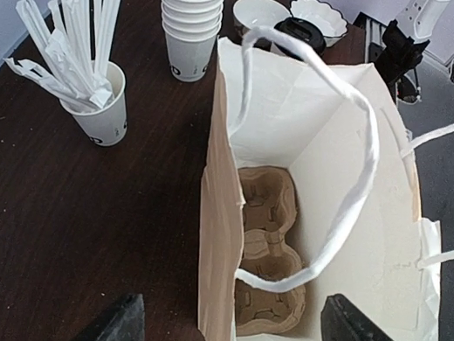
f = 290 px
Reading across the image the way English is read, which one comes earlier, the single white cup at column 100, row 111 or the cardboard cup carrier at column 266, row 255?

the single white cup

Which way should the single white cup at column 100, row 111 slide to get closer to the centre of the photo, right or left?

right

